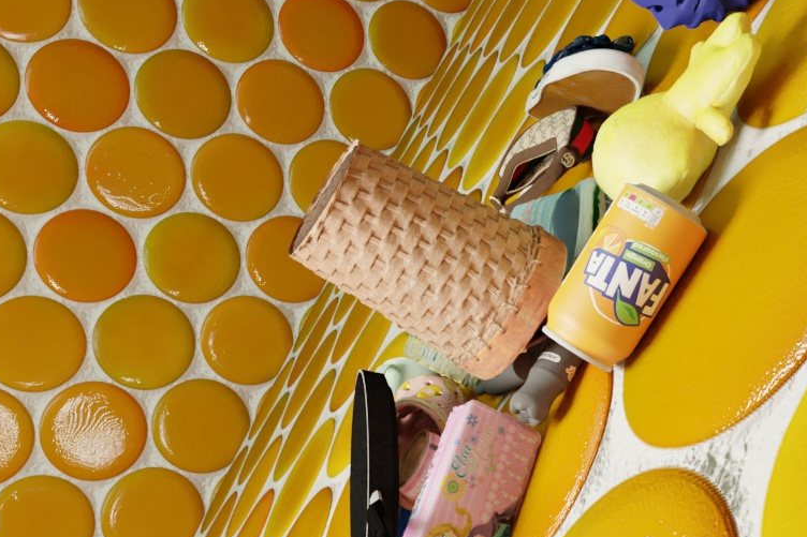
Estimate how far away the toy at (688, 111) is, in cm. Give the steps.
Edges: (598, 186), (760, 48)
Physical span across the line of sight ≈ 18.5 cm
Span in the image = √((760 - 598)² + (186 - 48)²) = 213 px
Focal length ≈ 980 px
Distance from the camera = focal length × physical span / span in the image = 980 × 18.5 / 213 = 85.1 cm
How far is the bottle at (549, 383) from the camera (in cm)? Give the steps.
Edges: (568, 350), (520, 422)
Physical span across the line of sight ≈ 7.8 cm
Span in the image = √((568 - 520)² + (422 - 350)²) = 87 px
Distance from the camera = focal length × physical span / span in the image = 980 × 7.8 / 87 = 87.9 cm
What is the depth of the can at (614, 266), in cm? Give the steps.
Edges: (673, 199), (575, 354)
Physical span across the line of sight ≈ 15.0 cm
Span in the image = √((673 - 575)² + (354 - 199)²) = 183 px
Distance from the camera = focal length × physical span / span in the image = 980 × 15.0 / 183 = 80.3 cm
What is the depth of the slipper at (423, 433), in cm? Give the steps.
Edges: (462, 387), (400, 506)
Physical span across the line of sight ≈ 14.5 cm
Span in the image = √((462 - 400)² + (506 - 387)²) = 134 px
Distance from the camera = focal length × physical span / span in the image = 980 × 14.5 / 134 = 106.0 cm
